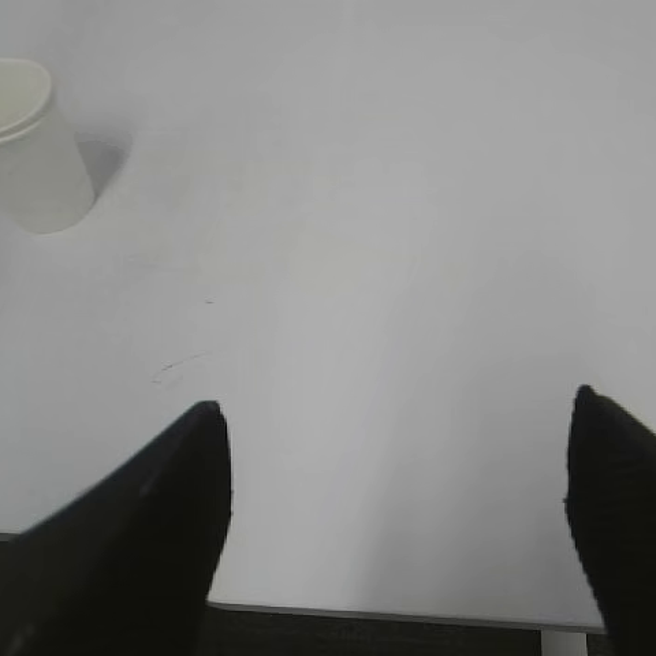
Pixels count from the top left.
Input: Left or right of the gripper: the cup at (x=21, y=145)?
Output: My answer: left.
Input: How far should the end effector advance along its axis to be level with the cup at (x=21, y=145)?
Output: 11.7 in ahead.
